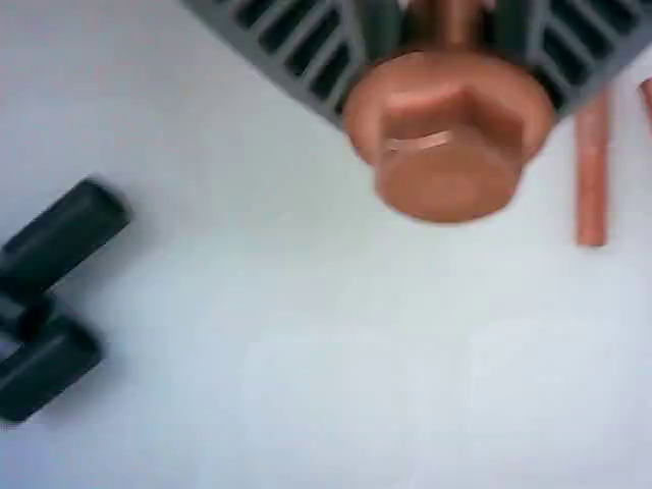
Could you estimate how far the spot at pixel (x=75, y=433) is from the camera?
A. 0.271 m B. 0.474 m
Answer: A
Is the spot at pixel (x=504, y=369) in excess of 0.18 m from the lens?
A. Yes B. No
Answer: A
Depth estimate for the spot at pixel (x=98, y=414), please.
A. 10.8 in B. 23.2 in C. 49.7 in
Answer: A
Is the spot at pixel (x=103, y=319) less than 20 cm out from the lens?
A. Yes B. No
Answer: B
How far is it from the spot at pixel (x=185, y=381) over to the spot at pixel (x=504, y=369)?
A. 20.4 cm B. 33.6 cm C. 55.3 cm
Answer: A
